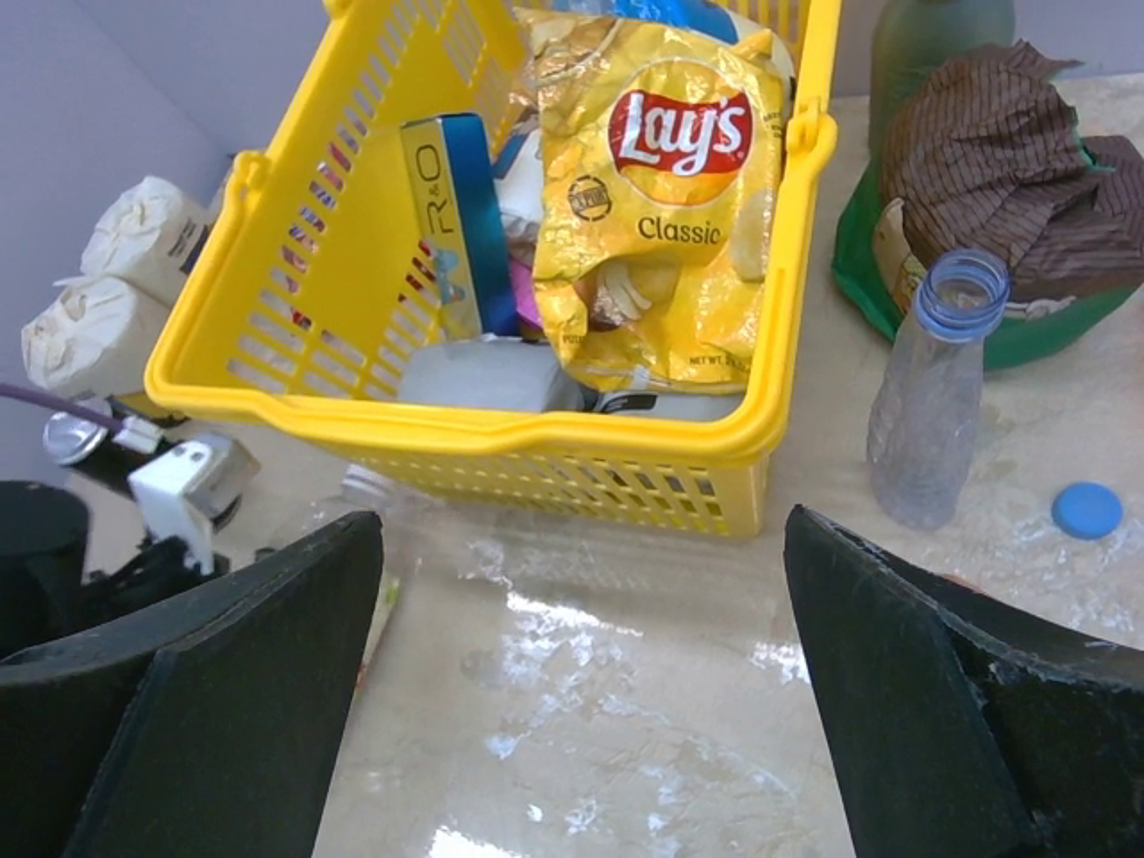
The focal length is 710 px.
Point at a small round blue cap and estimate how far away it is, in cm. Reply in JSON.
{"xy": [1085, 510], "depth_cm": 40.3}
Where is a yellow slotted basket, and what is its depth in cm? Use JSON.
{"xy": [269, 403], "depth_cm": 31.8}
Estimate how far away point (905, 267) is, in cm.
41.6
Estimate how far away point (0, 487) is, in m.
0.308
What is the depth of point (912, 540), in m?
0.438
